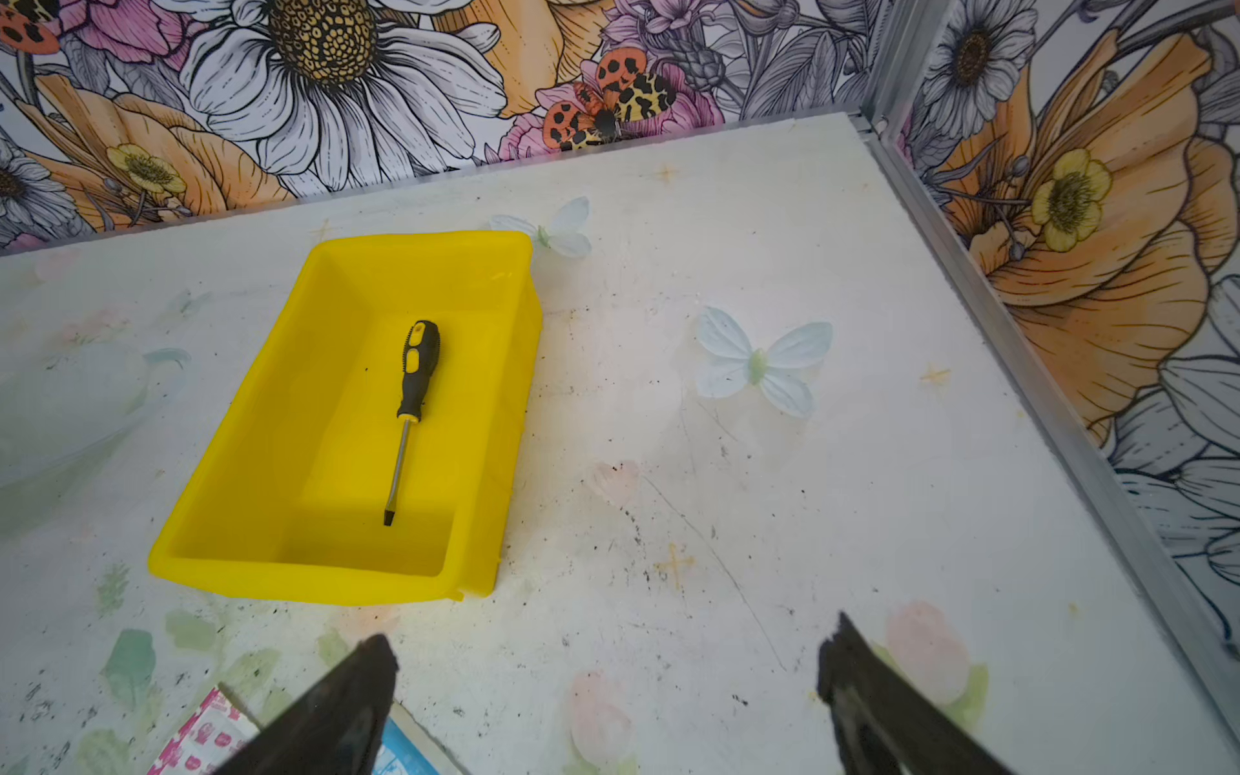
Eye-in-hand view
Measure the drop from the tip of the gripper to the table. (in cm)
17.5
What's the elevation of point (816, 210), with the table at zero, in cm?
0.0
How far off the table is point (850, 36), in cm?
4.7
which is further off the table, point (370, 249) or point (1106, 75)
point (1106, 75)
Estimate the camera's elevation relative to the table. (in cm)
28.1
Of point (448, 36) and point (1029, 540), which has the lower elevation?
point (1029, 540)
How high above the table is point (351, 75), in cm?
8.4
